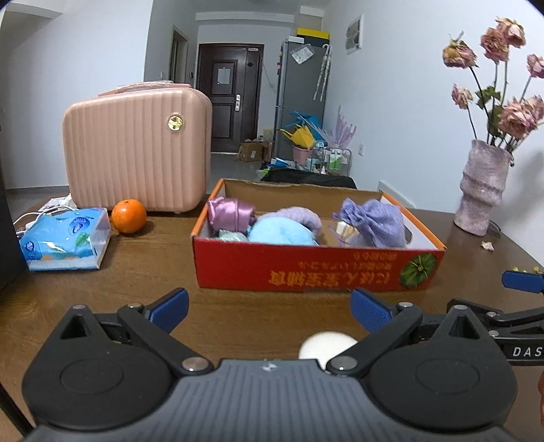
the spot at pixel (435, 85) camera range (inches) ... 34.0
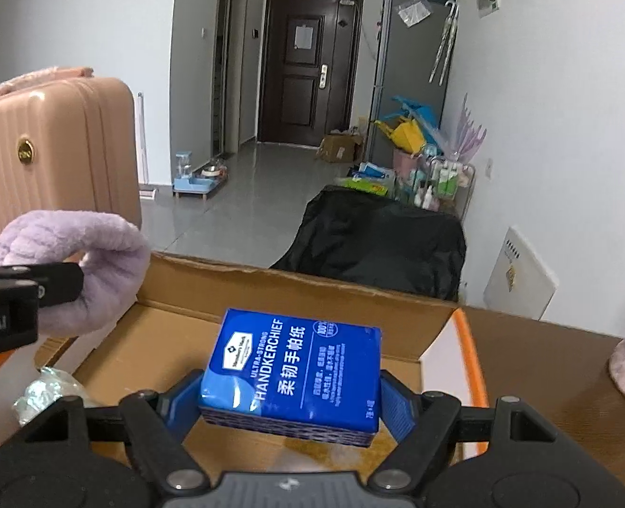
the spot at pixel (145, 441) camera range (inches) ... 2.4
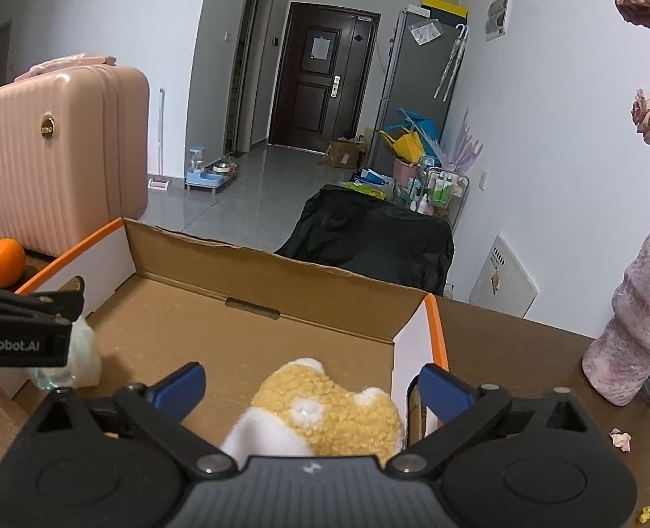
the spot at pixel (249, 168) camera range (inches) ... 134.0
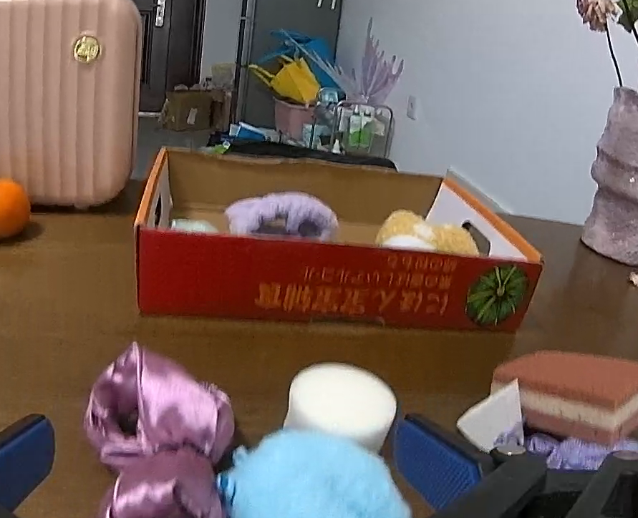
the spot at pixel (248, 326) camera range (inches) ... 15.3
